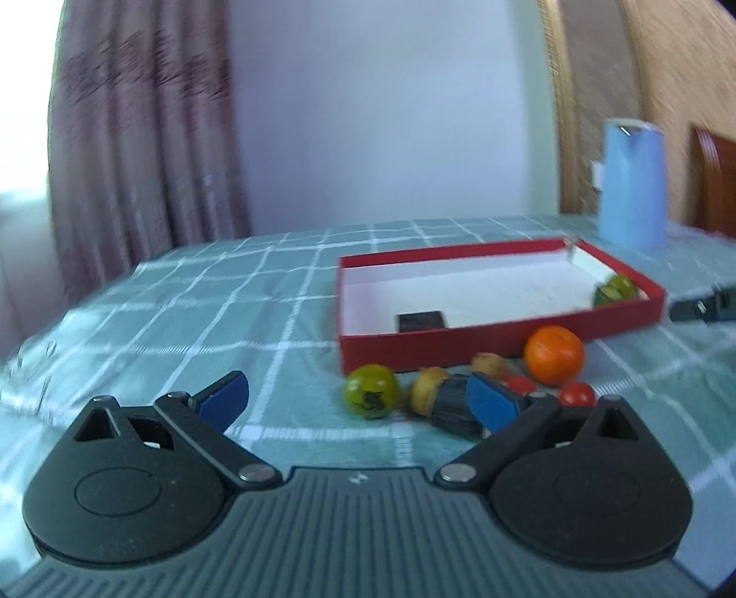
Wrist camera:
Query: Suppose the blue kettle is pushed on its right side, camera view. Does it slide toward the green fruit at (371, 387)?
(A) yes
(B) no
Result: A
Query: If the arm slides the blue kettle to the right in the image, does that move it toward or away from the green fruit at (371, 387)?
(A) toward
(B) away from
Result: B
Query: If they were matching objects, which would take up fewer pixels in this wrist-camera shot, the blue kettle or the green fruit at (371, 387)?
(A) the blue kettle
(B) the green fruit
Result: A
